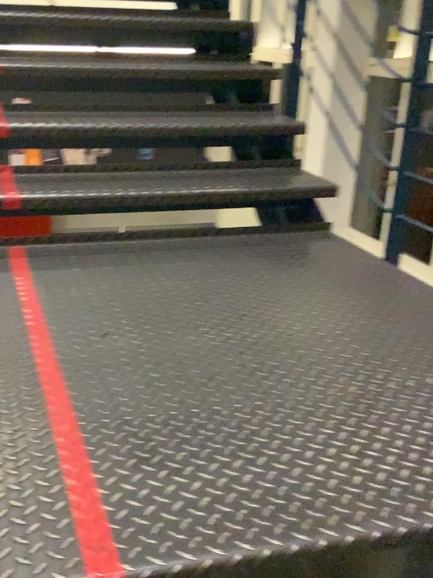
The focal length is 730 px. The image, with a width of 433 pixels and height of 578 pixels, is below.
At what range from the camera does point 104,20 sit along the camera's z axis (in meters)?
3.12

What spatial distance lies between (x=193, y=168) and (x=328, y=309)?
990 mm

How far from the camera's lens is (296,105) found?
301 centimetres

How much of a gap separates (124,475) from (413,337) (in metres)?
0.88

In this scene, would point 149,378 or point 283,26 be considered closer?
point 149,378

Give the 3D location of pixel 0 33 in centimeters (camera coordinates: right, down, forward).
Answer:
(-89, -105, 300)

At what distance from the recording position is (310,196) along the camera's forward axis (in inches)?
106

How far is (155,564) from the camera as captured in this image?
97cm

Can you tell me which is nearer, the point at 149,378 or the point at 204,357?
the point at 149,378

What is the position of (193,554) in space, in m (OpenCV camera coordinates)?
(-0.03, 0.37, 1.00)

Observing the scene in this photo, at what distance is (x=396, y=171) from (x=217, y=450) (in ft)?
4.66

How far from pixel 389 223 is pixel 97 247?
0.96 meters

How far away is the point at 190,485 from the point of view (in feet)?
3.78

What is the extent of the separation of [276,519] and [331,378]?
1.66 feet

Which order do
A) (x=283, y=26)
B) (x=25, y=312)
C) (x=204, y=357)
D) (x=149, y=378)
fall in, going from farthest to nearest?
(x=283, y=26) → (x=25, y=312) → (x=204, y=357) → (x=149, y=378)

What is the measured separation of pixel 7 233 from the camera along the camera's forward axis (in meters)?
2.30

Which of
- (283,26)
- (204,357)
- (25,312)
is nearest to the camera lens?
(204,357)

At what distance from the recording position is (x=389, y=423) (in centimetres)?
138

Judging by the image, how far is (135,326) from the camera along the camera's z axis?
174 cm

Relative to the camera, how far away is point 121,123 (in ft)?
9.26

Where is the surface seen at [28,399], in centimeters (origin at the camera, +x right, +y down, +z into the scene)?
(-36, 21, 138)

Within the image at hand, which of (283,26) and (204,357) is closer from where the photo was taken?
(204,357)

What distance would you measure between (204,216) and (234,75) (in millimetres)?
897
